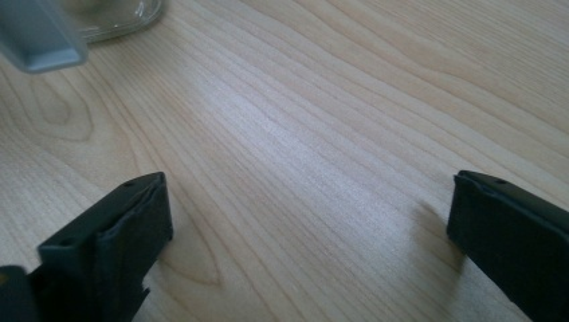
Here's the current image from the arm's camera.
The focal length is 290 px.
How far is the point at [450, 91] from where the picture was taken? 12.7cm
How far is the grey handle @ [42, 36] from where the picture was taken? 10.4cm
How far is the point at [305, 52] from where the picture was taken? 13.7cm
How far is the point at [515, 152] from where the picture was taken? 11.5cm
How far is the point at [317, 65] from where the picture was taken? 13.4cm
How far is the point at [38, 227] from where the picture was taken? 10.1cm
